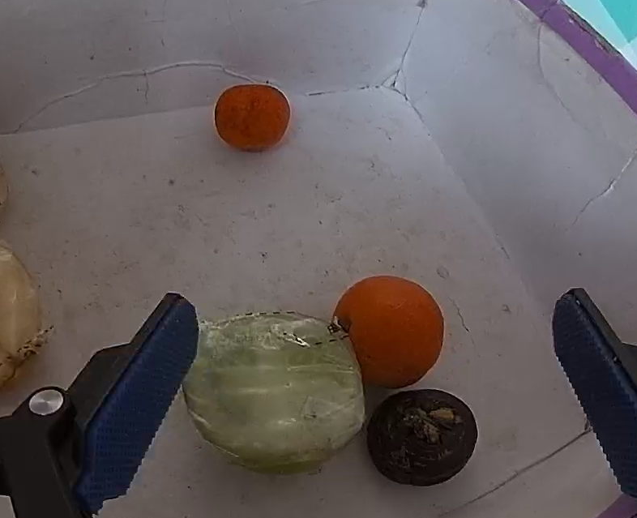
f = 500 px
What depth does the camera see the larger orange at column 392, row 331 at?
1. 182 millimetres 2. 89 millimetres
1
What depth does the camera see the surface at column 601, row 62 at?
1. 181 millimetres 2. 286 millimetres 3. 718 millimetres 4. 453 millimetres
1
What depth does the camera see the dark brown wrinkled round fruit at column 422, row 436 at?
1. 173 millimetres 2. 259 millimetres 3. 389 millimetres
1
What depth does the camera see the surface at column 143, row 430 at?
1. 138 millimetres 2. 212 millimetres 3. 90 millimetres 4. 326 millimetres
3
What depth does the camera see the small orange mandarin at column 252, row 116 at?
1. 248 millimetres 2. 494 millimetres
1
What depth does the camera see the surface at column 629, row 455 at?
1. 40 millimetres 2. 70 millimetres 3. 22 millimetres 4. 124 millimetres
2
